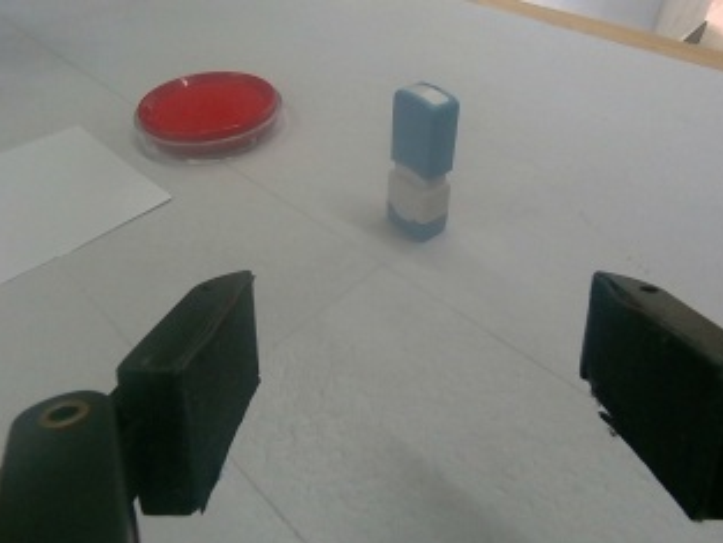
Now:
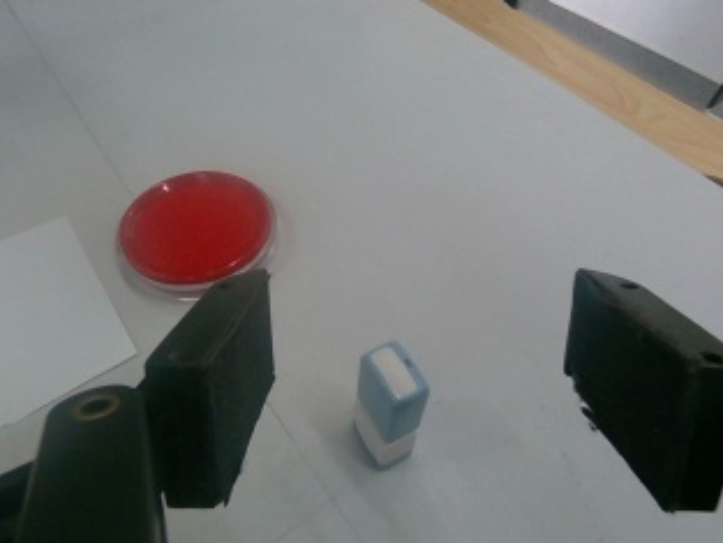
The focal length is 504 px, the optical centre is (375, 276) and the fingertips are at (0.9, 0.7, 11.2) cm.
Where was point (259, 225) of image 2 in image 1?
[269, 101]
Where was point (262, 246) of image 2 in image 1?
[272, 117]
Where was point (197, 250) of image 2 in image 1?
[214, 119]
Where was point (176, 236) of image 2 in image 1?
[192, 112]
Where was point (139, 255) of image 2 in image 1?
[159, 127]
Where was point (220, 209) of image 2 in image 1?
[230, 94]
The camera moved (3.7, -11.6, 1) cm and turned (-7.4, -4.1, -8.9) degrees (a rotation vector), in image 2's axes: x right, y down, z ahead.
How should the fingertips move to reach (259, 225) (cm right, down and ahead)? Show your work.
Match in image 1: (269, 101)
Lens distortion: small
With the camera's turn undone = (269, 101) rotated by (7.4, 4.1, 8.9) degrees = (336, 14)
Parallax in y = 14 - 225 = -211 px
Pixels from centre = 14 - 276 = -262 px
Depth = (focal length × move down - pixels from centre × move ahead) / parallax = (504 × (-11.6) - (-262) × 1) / (-211) = (-5846.4 - (-262)) / (-211) = -5584.4 / (-211) = 26.5 cm
Right of the camera = (x - centre x) × depth / focal length = (259 - 375) × 26.5 / 504 = -6.1 cm
Down from the camera = (y - centre y) × depth / focal length = (225 - 276) × 26.5 / 504 = -2.7 cm
From the fingertips = (right, down, depth) - fingertips = (-6.1, -2.7, 26.5) - (0.9, 0.7, 11.2) = (-7.0, -3.4, 15.3) cm
Would the fingertips close on that exact spot? no
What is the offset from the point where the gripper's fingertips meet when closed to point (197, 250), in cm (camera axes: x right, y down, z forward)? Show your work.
Match in image 1: (214, 119)
Lens distortion: small
With the camera's turn undone = (214, 119) rotated by (7.4, 4.1, 8.9) degrees = (277, 27)
Parallax in y = 27 - 250 = -223 px
Pixels from centre = 27 - 276 = -249 px
Depth = (focal length × move down - pixels from centre × move ahead) / parallax = (504 × (-11.6) - (-249) × 1) / (-223) = (-5846.4 - (-249)) / (-223) = -5597.4 / (-223) = 25.1 cm
Right of the camera = (x - centre x) × depth / focal length = (197 - 375) × 25.1 / 504 = -8.9 cm
Down from the camera = (y - centre y) × depth / focal length = (250 - 276) × 25.1 / 504 = -1.3 cm
From the fingertips = (right, down, depth) - fingertips = (-8.9, -1.3, 25.1) - (0.9, 0.7, 11.2) = (-9.8, -2.0, 13.9) cm
Would the fingertips close on that exact spot? no
